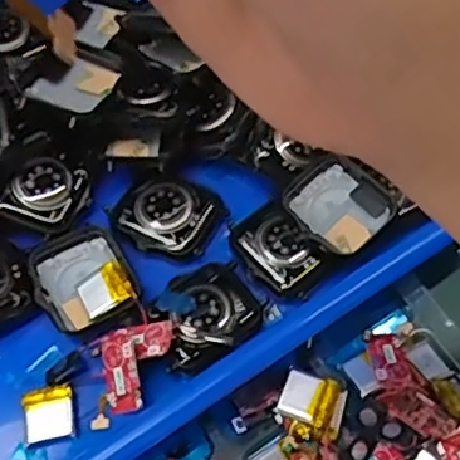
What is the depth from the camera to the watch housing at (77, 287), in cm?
29.1
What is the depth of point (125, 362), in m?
0.269
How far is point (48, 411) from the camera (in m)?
0.268
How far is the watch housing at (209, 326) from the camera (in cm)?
28.5
